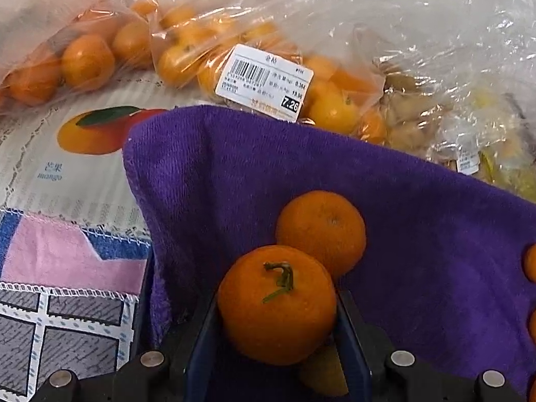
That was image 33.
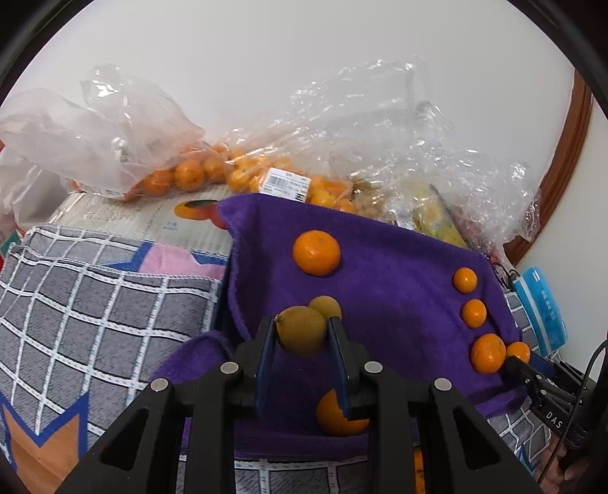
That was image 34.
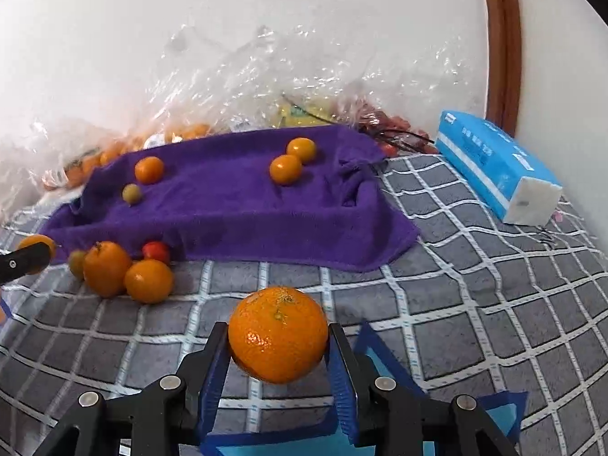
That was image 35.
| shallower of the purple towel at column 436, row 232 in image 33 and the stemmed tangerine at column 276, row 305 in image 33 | stemmed tangerine |
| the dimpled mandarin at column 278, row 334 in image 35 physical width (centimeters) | 4.0 |
